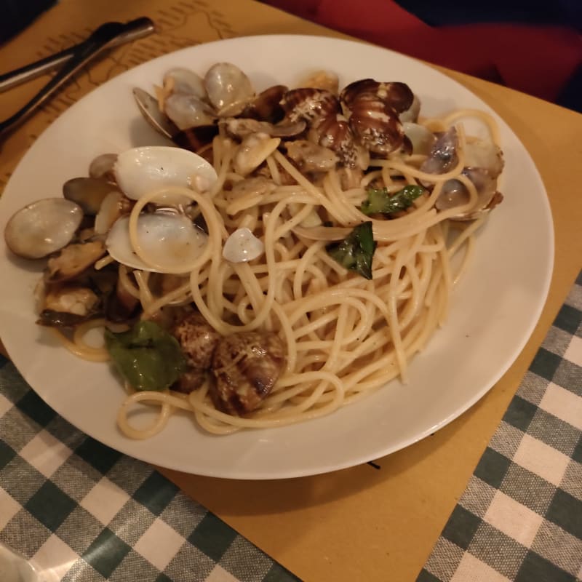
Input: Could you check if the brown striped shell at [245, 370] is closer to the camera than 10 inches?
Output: nope
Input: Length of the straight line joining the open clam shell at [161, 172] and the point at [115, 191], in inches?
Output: 1.2
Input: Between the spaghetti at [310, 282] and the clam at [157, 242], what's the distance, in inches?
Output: 3.0
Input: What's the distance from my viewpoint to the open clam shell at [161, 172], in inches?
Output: 16.3
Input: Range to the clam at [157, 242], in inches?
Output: 15.8
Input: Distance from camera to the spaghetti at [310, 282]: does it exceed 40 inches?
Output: nope
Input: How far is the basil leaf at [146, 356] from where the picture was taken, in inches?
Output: 15.0
